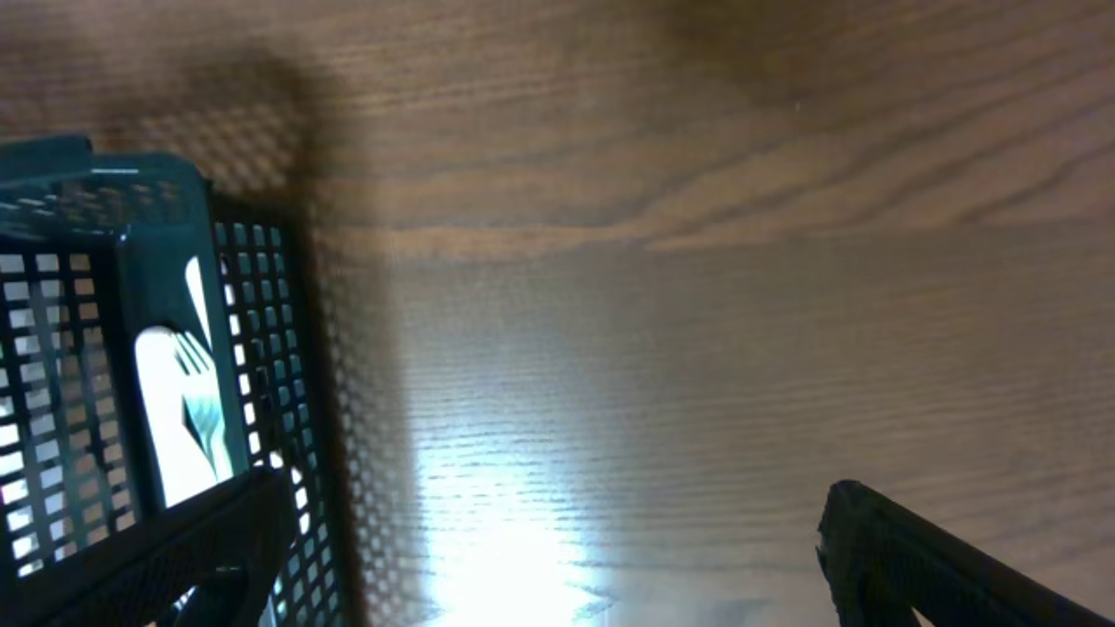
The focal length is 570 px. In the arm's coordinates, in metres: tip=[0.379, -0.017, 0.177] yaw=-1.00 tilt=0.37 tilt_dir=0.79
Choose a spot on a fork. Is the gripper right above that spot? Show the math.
Fork: at (199, 371)
Where the gripper would land: (585, 357)
Gap right in the image ≈ -0.199 m
Gap up in the image ≈ -0.011 m
Image right, in the arm's axes = (cos(yaw), sin(yaw)) = (cos(-1.00), sin(-1.00)) = (0.540, -0.841)
Image up, in the arm's axes = (-sin(yaw), cos(yaw)) = (0.841, 0.540)
Move = gap right · image right + gap up · image up = -0.199 · (0.540, -0.841) + (-0.011) · (0.841, 0.540) = (-0.117, 0.161) m
New position = tip + move = (0.379, -0.017) + (-0.117, 0.161) = (0.262, 0.144) m
Length of the move = √((-0.117)² + 0.161²) = 0.199 m
Lined up (within 0.02 m)? 0.199 ≥ 0.02, so no
